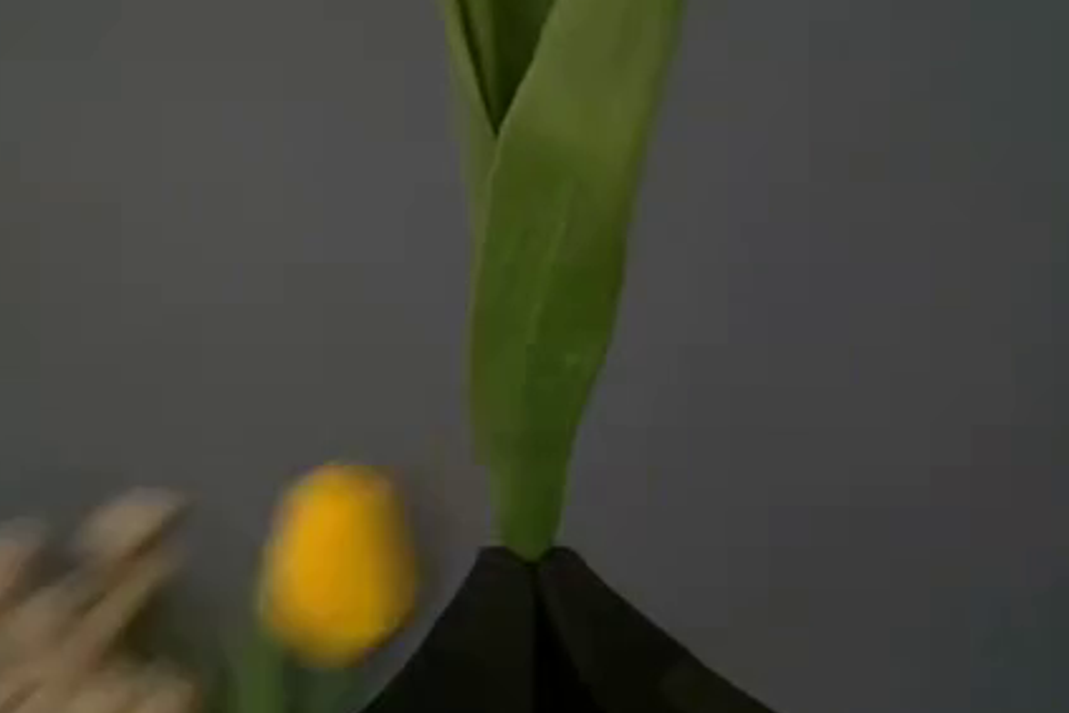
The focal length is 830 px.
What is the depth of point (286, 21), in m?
0.267
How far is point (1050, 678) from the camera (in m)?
0.175
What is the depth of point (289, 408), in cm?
25.4
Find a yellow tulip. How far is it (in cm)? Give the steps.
Pixel: (339, 562)
Opposite edges: (338, 466), (338, 666)
Size in pixels = 666 − 466 = 200 px
Real size ≈ 5.4 cm
Distance = focal length × real size / size in pixels = 830 × 5.4 / 200 = 22.4 cm
